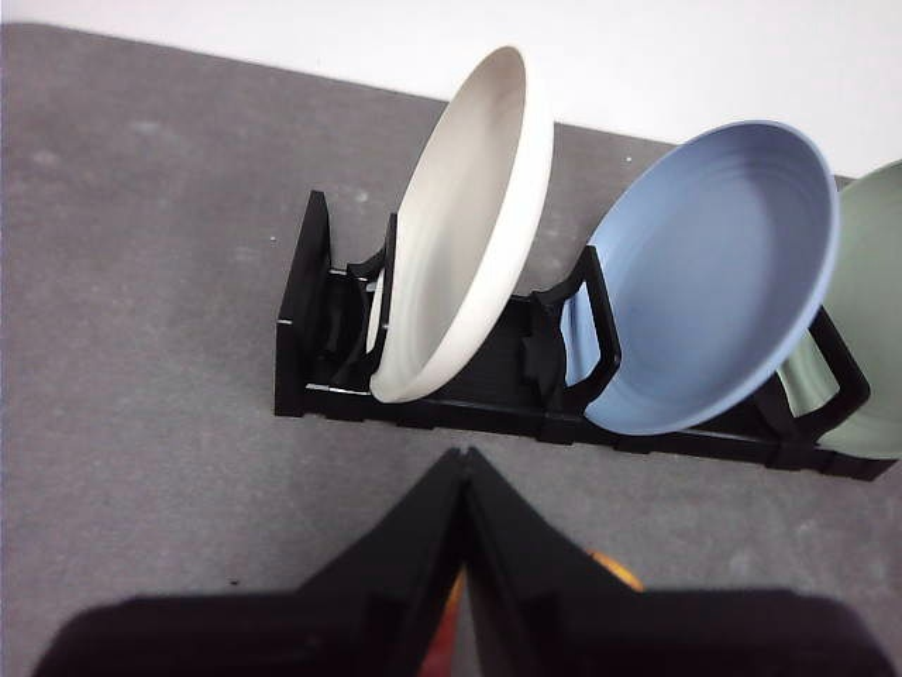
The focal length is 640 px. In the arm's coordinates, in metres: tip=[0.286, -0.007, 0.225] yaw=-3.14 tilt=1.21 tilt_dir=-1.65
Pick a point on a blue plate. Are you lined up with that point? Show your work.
Blue plate: pixel (720, 277)
Going straight down, the gripper lands: below the picture
Offset right in the picture ≈ 0.176 m
Offset up in the picture ≈ 0.241 m
Picture right, in the arm's axes = (cos(yaw), sin(yaw)) = (cos(-3.14), sin(-3.14)) = (-1.000, -0.002)
Picture up, in the arm's axes = (-sin(yaw), cos(yaw)) = (0.002, -1.000)
Move = offset right × picture right + offset up × picture up = 0.176 × (-1.000, -0.002) + 0.241 × (0.002, -1.000) = (-0.176, -0.241) m
New position = tip + move = (0.286, -0.007) + (-0.176, -0.241) = (0.110, -0.248) m
Length of the move = √((-0.176)² + (-0.241)²) = 0.298 m
Lined up (within 0.02 m)? 0.298 ≥ 0.02, so no
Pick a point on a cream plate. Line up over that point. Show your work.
Cream plate: pixel (471, 226)
Going straight down, the gripper lands: below the picture
Offset right in the picture ≈ 0.022 m
Offset up in the picture ≈ 0.242 m
Picture right, in the arm's axes = (cos(yaw), sin(yaw)) = (cos(-3.14), sin(-3.14)) = (-1.000, -0.002)
Picture up, in the arm's axes = (-sin(yaw), cos(yaw)) = (0.002, -1.000)
Move = offset right × picture right + offset up × picture up = 0.022 × (-1.000, -0.002) + 0.242 × (0.002, -1.000) = (-0.022, -0.242) m
New position = tip + move = (0.286, -0.007) + (-0.022, -0.242) = (0.264, -0.249) m
Length of the move = √((-0.022)² + (-0.242)²) = 0.243 m
Lined up before moving (within 0.02 m)? 0.243 ≥ 0.02, so no
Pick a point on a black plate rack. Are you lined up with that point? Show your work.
Black plate rack: pixel (465, 388)
Going straight down, the gripper lands: below the picture
Offset right in the picture ≈ 0.042 m
Offset up in the picture ≈ 0.219 m
Picture right, in the arm's axes = (cos(yaw), sin(yaw)) = (cos(-3.14), sin(-3.14)) = (-1.000, -0.002)
Picture up, in the arm's axes = (-sin(yaw), cos(yaw)) = (0.002, -1.000)
Move = offset right × picture right + offset up × picture up = 0.042 × (-1.000, -0.002) + 0.219 × (0.002, -1.000) = (-0.042, -0.219) m
New position = tip + move = (0.286, -0.007) + (-0.042, -0.219) = (0.244, -0.226) m
Length of the move = √((-0.042)² + (-0.219)²) = 0.223 m
Lined up (within 0.02 m)? 0.223 ≥ 0.02, so no
